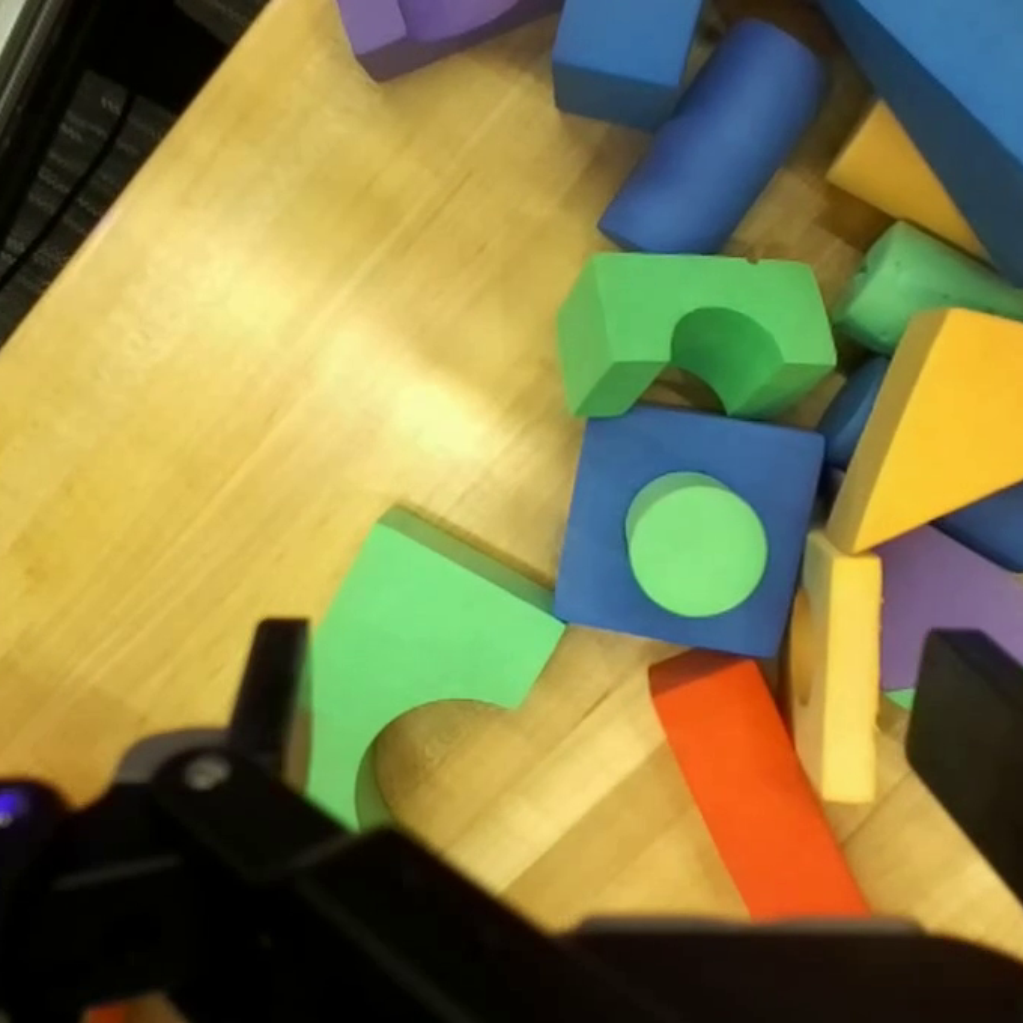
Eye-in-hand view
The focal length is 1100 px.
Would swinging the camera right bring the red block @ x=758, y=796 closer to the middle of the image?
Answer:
yes
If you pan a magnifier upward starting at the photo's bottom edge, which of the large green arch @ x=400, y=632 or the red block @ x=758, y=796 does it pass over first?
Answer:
the red block
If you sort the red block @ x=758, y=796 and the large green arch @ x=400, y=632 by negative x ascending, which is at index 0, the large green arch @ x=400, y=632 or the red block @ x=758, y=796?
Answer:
the red block
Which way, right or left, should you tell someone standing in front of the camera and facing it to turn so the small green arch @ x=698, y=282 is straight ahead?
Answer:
left
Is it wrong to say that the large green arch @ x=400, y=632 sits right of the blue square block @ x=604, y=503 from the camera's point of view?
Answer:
yes
